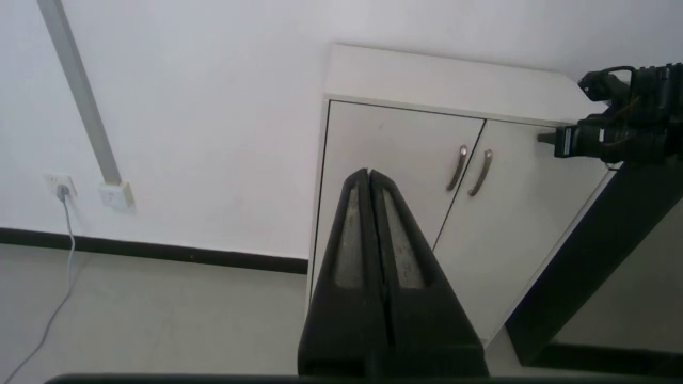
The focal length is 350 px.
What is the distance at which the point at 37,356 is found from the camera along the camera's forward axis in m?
0.909

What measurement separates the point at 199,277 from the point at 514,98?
1017 mm

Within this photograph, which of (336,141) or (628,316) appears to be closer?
(336,141)

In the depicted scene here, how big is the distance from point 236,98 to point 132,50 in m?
0.236

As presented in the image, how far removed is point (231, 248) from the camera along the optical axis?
1124mm

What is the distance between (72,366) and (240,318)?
16.39 inches

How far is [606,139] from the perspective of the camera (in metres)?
0.451

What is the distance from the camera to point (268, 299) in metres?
1.097

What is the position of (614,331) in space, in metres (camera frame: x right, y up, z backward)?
(0.711, -0.351, -0.896)

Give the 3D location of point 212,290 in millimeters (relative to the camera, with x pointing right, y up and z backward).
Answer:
(-401, -298, -1097)

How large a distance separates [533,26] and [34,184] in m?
1.336

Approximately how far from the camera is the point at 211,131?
2.856ft

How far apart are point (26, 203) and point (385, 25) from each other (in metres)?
1.143

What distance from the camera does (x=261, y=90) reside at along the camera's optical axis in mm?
801

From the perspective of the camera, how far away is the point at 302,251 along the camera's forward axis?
3.677ft

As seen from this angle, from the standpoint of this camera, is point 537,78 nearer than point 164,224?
Yes

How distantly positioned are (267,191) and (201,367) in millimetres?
500

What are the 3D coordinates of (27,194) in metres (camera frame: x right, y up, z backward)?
(-0.916, 0.004, -1.016)

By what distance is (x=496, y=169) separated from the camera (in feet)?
1.946

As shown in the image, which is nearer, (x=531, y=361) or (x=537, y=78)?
(x=537, y=78)

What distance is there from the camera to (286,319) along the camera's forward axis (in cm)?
105.6
